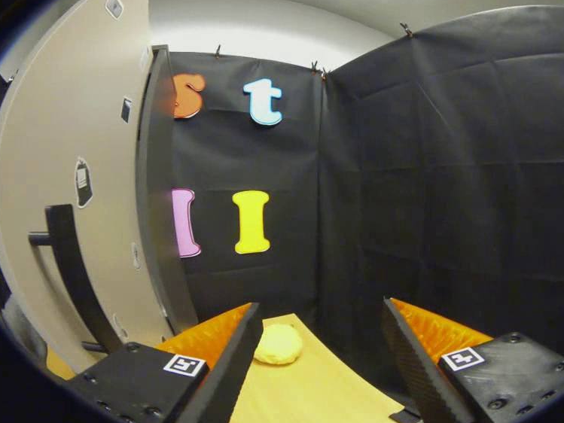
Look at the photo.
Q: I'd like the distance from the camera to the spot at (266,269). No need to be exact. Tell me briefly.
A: Its depth is about 94 cm.
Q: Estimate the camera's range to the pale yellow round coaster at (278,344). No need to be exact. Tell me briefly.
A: 53 cm, roughly.
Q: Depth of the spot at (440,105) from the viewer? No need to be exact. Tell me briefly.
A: Maybe 50 cm.
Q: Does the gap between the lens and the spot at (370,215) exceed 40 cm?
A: yes
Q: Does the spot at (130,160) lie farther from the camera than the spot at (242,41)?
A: no
